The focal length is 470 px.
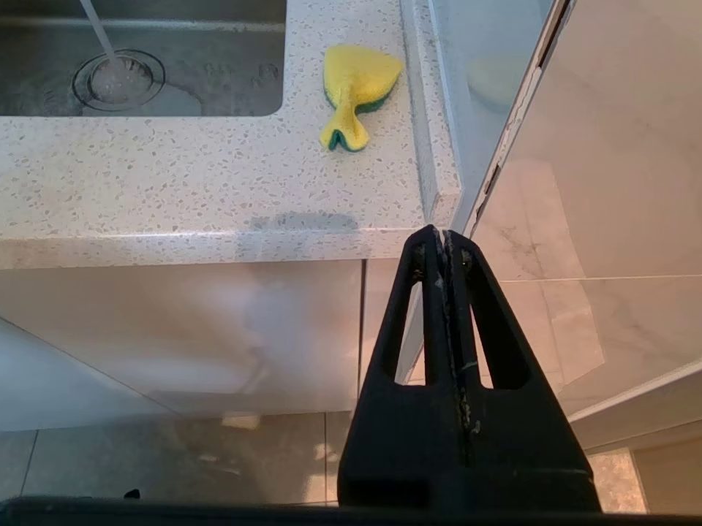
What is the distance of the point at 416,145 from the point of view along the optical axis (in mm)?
339

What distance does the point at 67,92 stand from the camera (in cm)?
67.3

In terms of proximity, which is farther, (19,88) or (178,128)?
(19,88)

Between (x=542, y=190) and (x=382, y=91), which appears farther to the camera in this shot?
(x=382, y=91)

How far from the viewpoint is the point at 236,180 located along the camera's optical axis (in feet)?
1.083

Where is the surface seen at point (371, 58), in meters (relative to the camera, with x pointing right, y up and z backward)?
(0.017, 0.159, -0.363)

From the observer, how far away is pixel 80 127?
0.349 m

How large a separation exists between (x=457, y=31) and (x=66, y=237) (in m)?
0.274

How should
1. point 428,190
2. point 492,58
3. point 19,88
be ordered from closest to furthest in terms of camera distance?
point 492,58, point 428,190, point 19,88

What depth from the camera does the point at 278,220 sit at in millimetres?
316

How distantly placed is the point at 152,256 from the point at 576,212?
10.61 inches

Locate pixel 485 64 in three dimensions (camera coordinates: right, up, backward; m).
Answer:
(0.068, 0.100, -0.230)

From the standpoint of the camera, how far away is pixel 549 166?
225 mm

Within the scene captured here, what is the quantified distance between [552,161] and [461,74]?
9.1 cm

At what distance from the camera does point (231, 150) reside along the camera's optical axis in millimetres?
342

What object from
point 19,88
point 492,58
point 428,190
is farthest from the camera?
point 19,88

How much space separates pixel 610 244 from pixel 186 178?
11.30 inches

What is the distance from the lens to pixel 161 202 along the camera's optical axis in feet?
1.053

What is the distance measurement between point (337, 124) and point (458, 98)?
86 mm

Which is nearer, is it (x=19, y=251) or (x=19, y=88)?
(x=19, y=251)

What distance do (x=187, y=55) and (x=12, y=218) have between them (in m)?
0.482

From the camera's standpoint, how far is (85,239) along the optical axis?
1.012 feet

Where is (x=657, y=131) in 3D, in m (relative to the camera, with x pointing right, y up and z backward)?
(0.139, 0.060, -0.198)
